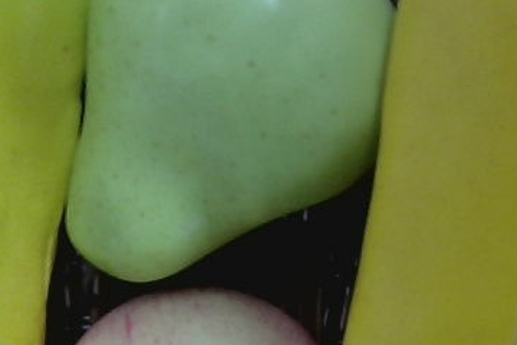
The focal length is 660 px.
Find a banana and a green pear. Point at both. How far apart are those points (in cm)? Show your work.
Banana: pixel (504, 2), depth ≈ 11.3 cm
Green pear: pixel (239, 38), depth ≈ 11.8 cm
Gap across the image ≈ 4.6 cm
Depth gap = 11.8 - 11.3 = 0.5 cm
Straight-line distance = √(gap across the image² + depth gap²) = √(4.6² + 0.5²) = 4.6 cm
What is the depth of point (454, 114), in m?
0.120
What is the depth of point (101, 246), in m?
0.148
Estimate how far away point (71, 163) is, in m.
0.149
